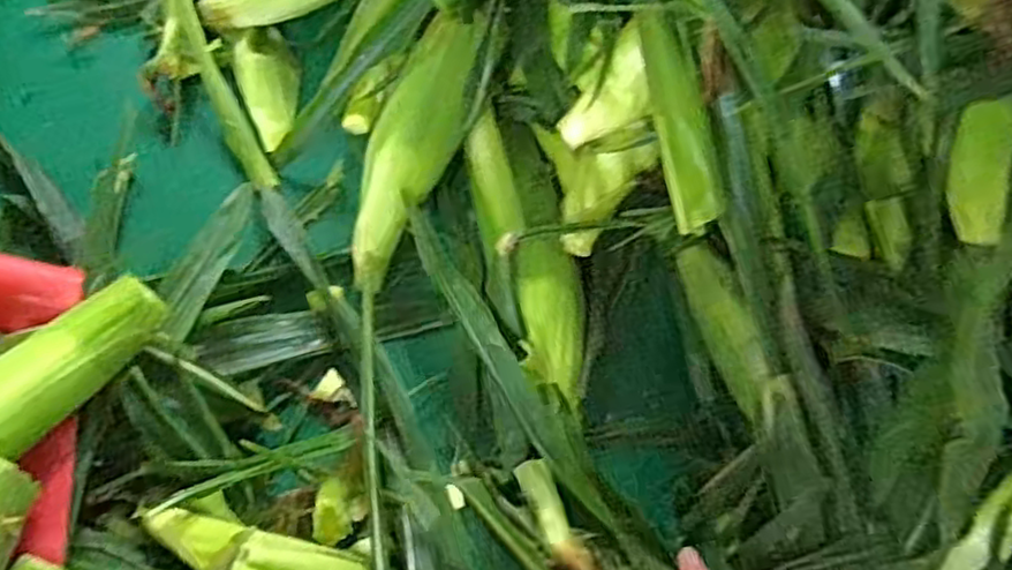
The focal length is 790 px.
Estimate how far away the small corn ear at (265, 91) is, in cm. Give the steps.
Edges: (246, 31), (289, 137)
Actual size ~ 9.0 cm
Size in pixels = sqrt((289 - 246)**2 + (137 - 31)**2) = 114 px
Distance from the camera = focal length * actual size / size in pixels = 790 * 9.0 / 114 = 62.4 cm
